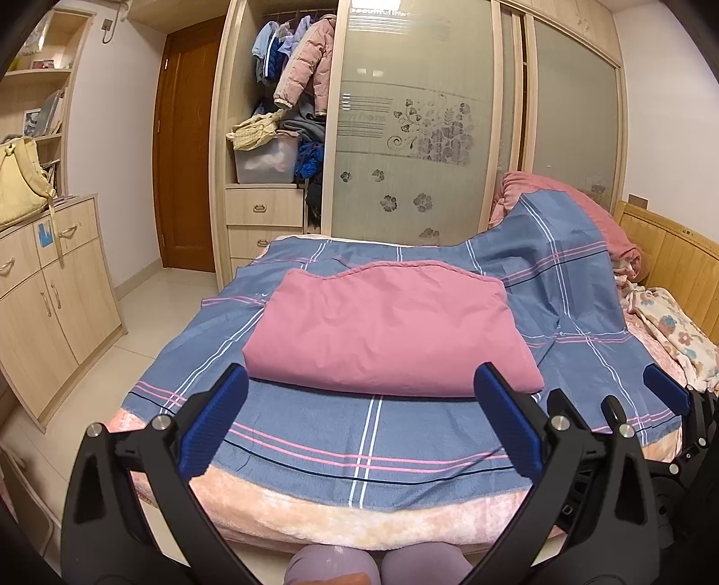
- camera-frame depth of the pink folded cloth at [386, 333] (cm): 44.5
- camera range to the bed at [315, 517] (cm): 23.5
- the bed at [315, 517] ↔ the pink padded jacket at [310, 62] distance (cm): 156.0
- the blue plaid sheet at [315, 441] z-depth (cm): 32.9
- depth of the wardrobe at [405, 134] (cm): 109.6
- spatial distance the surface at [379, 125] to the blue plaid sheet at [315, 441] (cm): 120.1
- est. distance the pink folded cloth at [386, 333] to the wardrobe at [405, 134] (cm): 101.2
